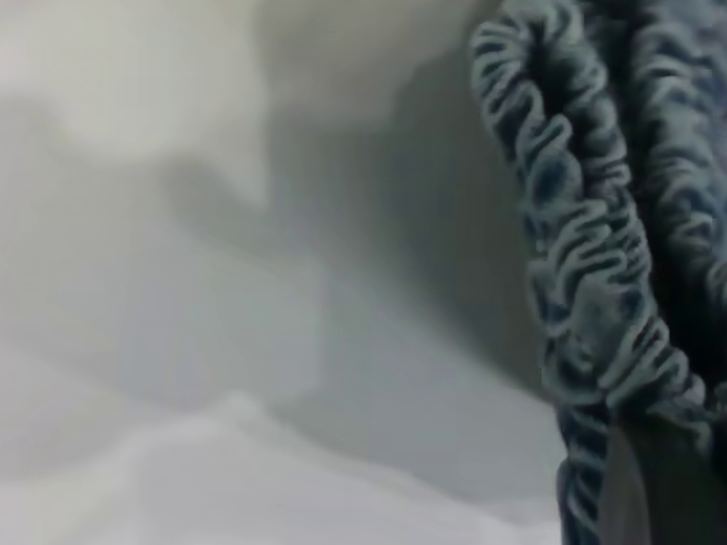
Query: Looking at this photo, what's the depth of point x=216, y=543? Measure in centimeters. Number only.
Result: 19
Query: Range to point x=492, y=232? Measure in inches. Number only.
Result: 8
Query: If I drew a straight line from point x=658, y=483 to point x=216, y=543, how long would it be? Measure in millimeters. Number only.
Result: 122
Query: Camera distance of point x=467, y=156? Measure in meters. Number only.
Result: 0.20
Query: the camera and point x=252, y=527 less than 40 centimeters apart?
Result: yes
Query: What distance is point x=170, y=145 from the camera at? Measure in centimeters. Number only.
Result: 16
